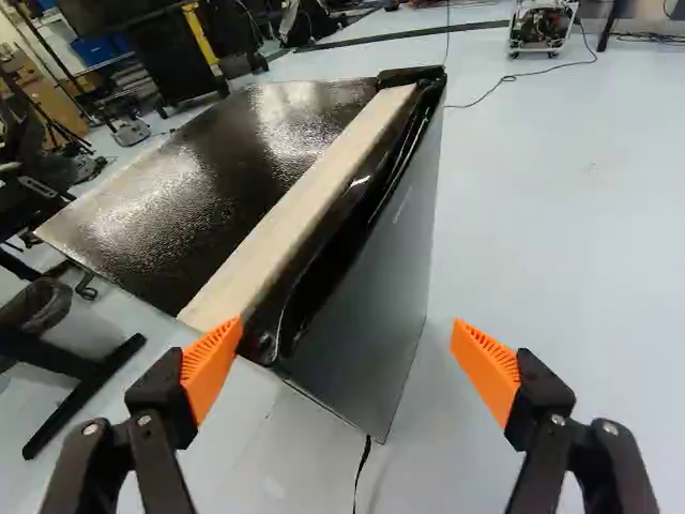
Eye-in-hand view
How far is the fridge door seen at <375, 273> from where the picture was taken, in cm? From where the picture was taken, the fridge door seen at <375, 273> is about 29 cm away.
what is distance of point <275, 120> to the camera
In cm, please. Point <275, 120> appears at a camera distance of 39 cm.
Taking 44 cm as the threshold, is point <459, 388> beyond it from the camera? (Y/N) Y
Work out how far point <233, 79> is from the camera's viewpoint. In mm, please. The distance between the lens and point <233, 79> is 3501 mm.
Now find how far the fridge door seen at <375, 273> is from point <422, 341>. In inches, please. The Euclidean distance from point <422, 341> to the fridge door seen at <375, 273> measures 29 in.
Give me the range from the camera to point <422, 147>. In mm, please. The range from the camera to point <422, 147> is 323 mm.
